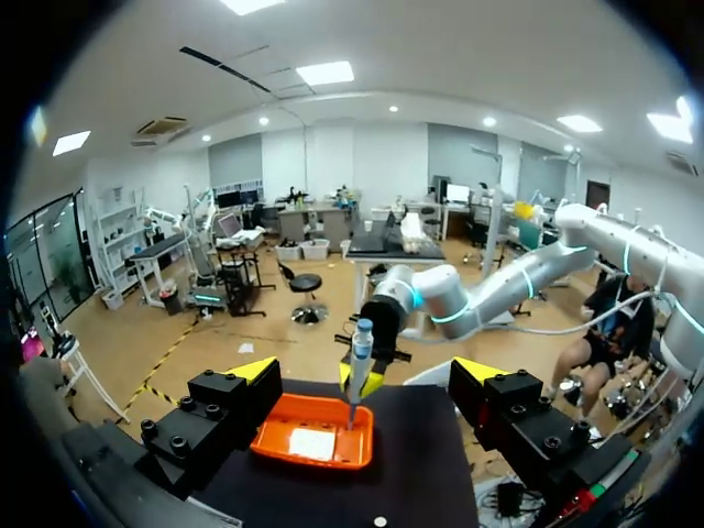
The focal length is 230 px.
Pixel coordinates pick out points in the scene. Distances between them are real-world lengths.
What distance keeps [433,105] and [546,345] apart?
3.63m

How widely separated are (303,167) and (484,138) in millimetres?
4188

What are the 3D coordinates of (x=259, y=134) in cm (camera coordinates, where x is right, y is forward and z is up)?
(-245.1, 435.5, 329.8)

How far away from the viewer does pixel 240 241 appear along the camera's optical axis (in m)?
1.93

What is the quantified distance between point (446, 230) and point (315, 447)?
472.1cm

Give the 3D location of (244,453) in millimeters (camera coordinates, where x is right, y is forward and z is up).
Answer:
(-282, 379, -424)

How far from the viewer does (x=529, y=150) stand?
397.2 centimetres

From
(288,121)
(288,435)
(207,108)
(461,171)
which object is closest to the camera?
(288,435)

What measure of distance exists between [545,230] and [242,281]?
4049mm

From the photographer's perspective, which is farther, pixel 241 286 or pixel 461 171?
pixel 461 171

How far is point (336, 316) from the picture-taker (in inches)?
88.49

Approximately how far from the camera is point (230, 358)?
163.3 cm

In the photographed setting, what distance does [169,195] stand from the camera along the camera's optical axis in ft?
11.57

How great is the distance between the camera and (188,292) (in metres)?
2.34

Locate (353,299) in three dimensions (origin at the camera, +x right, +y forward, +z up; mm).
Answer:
(-108, 2526, -265)

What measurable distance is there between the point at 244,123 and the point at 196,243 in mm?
2742

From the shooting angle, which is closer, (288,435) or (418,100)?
(288,435)

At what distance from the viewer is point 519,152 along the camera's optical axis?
4.10 metres

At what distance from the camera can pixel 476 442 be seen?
977 mm

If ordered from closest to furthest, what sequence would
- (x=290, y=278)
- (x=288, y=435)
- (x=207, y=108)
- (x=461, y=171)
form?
(x=288, y=435), (x=290, y=278), (x=207, y=108), (x=461, y=171)

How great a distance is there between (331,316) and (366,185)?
3.37 m

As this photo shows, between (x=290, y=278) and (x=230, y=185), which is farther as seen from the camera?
(x=230, y=185)

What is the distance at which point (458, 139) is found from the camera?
419.9 centimetres
